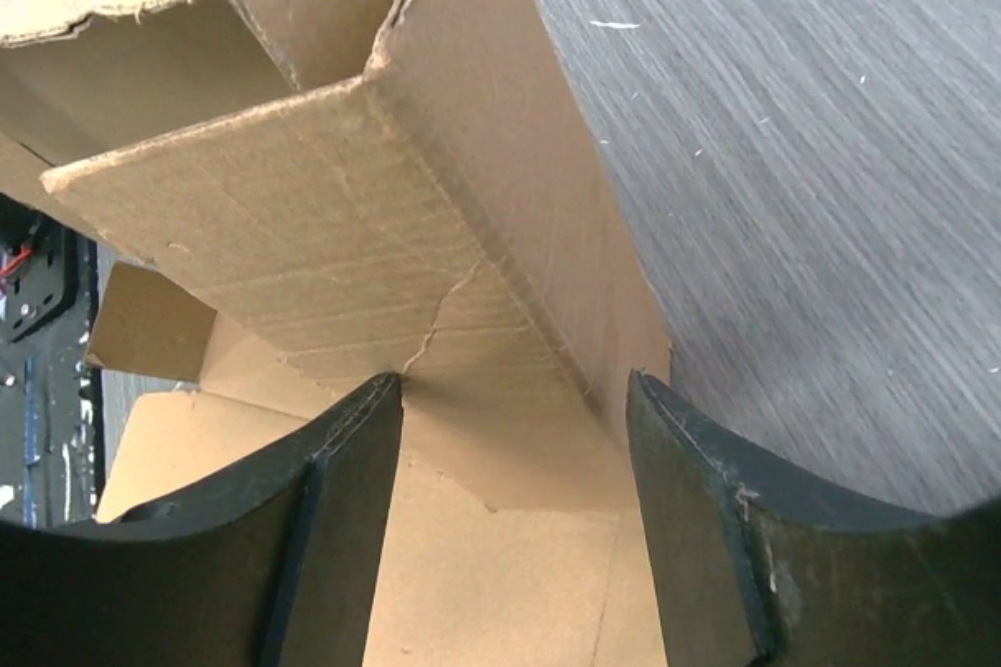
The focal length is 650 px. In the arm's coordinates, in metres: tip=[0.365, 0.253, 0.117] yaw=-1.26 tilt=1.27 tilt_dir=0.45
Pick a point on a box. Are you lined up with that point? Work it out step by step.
Box: at (496, 601)
Where the gripper would land if lowered vertically: (508, 383)
Offset right in the image ≈ -0.055 m
Offset up in the image ≈ -0.055 m
Image right, in the arm's axes = (cos(yaw), sin(yaw)) = (cos(-1.26), sin(-1.26)) = (0.306, -0.952)
Image up, in the arm's axes = (-sin(yaw), cos(yaw)) = (0.952, 0.306)
Move = offset right · image right + offset up · image up = -0.055 · (0.306, -0.952) + (-0.055) · (0.952, 0.306) = (-0.069, 0.036) m
Target = tip + move = (0.365, 0.253) + (-0.069, 0.036) = (0.296, 0.289) m
Length of the move = √((-0.069)² + 0.036²) = 0.078 m
Lined up (within 0.02 m)? 0.078 ≥ 0.02, so no
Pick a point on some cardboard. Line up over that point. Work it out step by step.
Cardboard: at (412, 216)
Where the gripper would land if lowered vertically: (508, 383)
Offset right in the image ≈ 0.011 m, ignoring height (the point only appears left of the landing spot because of the viewpoint)
Offset up in the image ≈ 0.011 m
Image right, in the arm's axes = (cos(yaw), sin(yaw)) = (cos(-1.26), sin(-1.26)) = (0.306, -0.952)
Image up, in the arm's axes = (-sin(yaw), cos(yaw)) = (0.952, 0.306)
Move = offset right · image right + offset up · image up = 0.011 · (0.306, -0.952) + 0.011 · (0.952, 0.306) = (0.014, -0.007) m
Target = tip + move = (0.365, 0.253) + (0.014, -0.007) = (0.379, 0.246) m
Length of the move = √(0.014² + (-0.007)²) = 0.016 m
Lined up already (within 0.02 m)? 0.016 < 0.02, so yes
